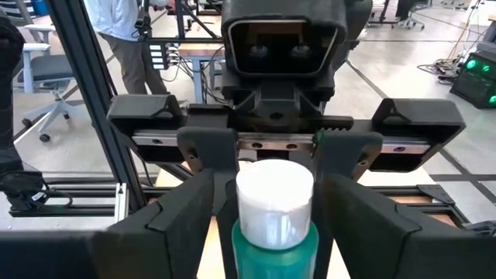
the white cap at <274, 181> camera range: 9cm.
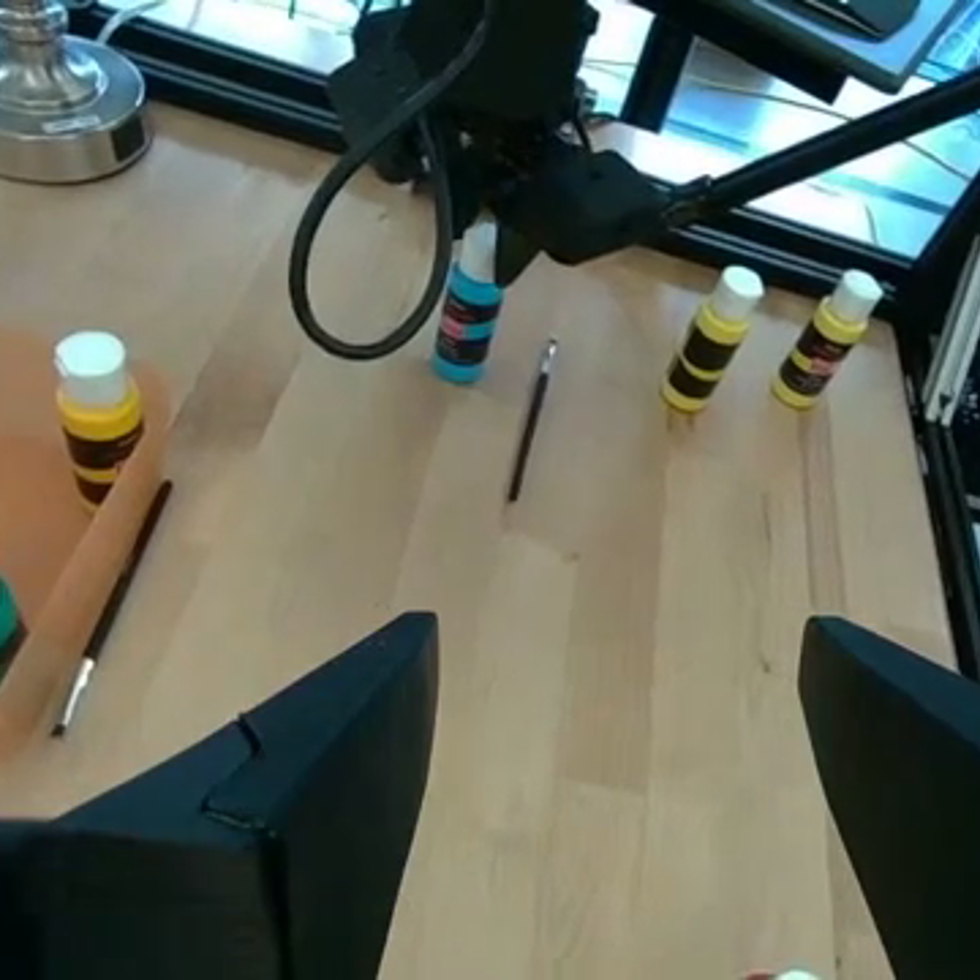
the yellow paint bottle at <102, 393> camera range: 37cm.
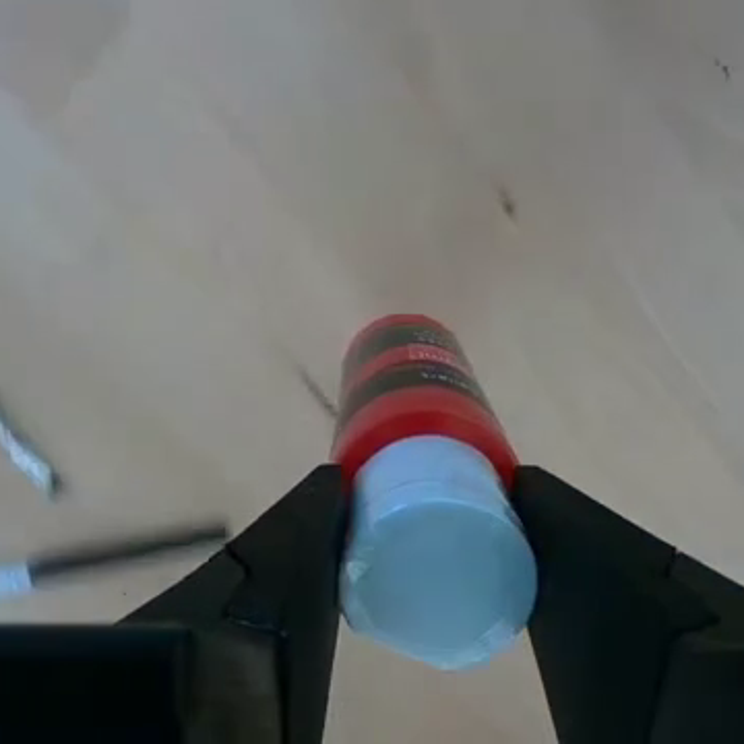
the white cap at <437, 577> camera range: 9cm.
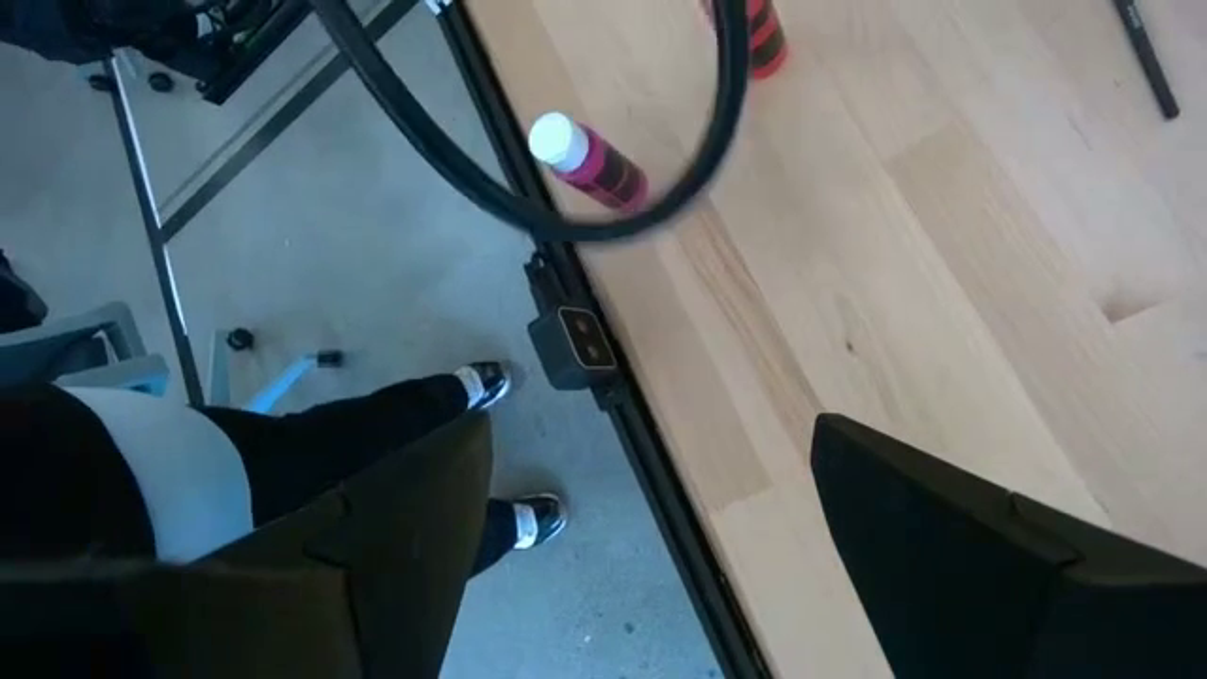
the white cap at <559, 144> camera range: 33cm.
